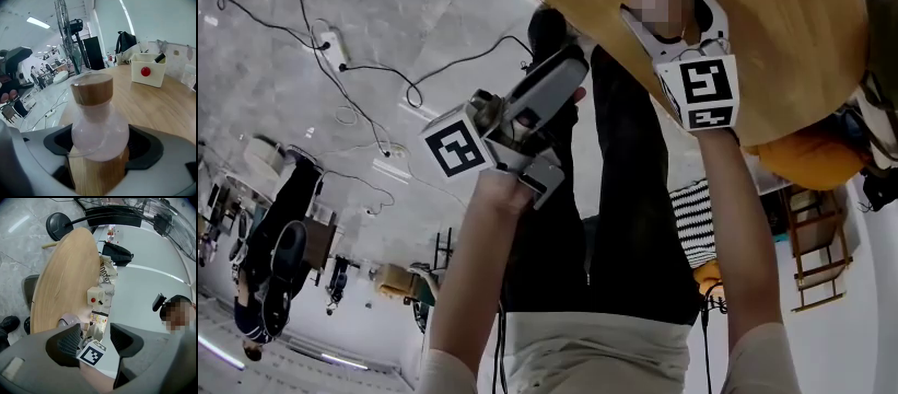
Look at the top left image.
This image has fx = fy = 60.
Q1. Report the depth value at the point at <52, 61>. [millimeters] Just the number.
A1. 3478

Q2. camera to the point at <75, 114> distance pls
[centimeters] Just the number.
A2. 17.2

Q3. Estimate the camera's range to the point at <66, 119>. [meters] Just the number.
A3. 0.163

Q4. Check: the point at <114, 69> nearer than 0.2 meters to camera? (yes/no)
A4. No

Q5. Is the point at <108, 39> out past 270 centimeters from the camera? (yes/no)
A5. No

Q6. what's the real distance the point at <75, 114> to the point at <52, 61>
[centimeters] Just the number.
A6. 534.9

